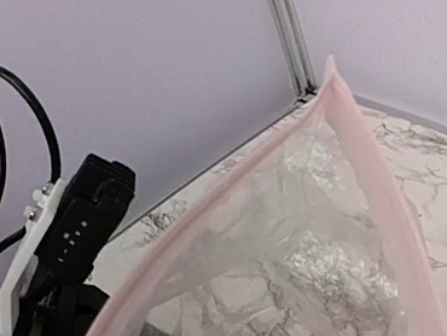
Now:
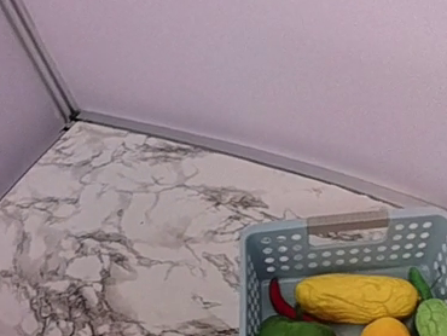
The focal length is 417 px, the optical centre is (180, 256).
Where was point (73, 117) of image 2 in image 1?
[309, 91]
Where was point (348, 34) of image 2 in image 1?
out of view
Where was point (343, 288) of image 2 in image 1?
out of view
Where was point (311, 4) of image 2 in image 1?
out of view
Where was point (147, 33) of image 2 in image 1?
[440, 1]
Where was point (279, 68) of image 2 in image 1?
out of view
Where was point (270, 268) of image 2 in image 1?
out of view
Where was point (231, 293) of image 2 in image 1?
out of view
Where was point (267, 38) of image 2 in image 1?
out of view
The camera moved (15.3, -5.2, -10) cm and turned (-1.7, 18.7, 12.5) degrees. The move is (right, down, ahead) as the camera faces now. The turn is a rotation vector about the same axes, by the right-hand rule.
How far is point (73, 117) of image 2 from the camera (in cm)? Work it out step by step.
Match in image 1: (309, 91)
Lens distortion: too large to triangulate
Depth ≈ 81.0 cm
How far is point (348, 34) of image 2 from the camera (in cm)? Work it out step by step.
Match in image 1: out of view, so can't triangulate
Depth ≈ 36.0 cm
